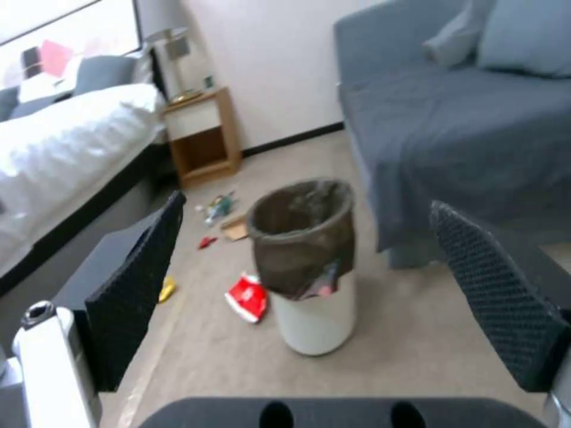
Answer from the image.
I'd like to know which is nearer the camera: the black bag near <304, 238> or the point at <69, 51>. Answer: the black bag near <304, 238>
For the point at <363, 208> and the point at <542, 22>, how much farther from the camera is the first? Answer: about 1.1 feet
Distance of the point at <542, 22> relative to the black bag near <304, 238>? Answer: about 2.8 feet
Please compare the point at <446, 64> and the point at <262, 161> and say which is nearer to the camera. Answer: the point at <446, 64>
